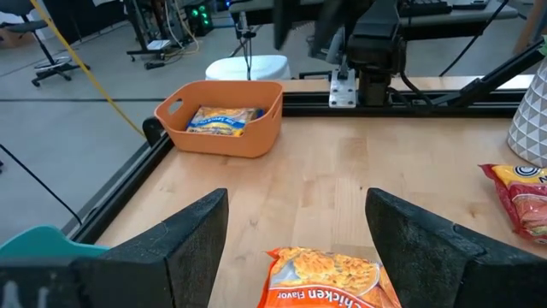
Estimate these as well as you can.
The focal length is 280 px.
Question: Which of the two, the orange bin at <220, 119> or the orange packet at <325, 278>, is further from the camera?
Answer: The orange bin, it's more distant.

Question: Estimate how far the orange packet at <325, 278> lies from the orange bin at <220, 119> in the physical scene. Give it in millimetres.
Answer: Around 339 millimetres.

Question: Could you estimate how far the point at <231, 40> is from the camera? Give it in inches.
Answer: The depth is 166.8 inches.

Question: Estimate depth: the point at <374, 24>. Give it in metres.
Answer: 0.439 metres or so.

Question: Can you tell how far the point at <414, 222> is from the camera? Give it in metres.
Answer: About 0.076 metres.

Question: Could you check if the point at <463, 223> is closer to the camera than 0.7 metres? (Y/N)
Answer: Y

